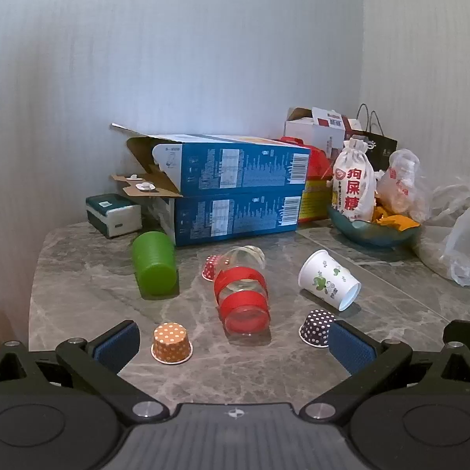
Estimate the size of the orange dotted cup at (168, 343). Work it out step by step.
Real size: about 4.4 cm
Endpoints: (152, 341), (192, 346)
Apparent size = sqrt((192 - 152)^2 + (346 - 341)^2) = 40 px
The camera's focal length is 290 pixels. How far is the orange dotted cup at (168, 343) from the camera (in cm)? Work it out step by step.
Distance from the camera = focal length * real size / apparent size = 290 * 4.4 / 40 = 31.9 cm
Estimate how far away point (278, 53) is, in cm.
73.3
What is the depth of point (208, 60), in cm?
64.9
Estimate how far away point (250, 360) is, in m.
0.316
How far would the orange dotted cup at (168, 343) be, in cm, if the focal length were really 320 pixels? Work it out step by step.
Distance from the camera = focal length * real size / apparent size = 320 * 4.4 / 40 = 35.2 cm
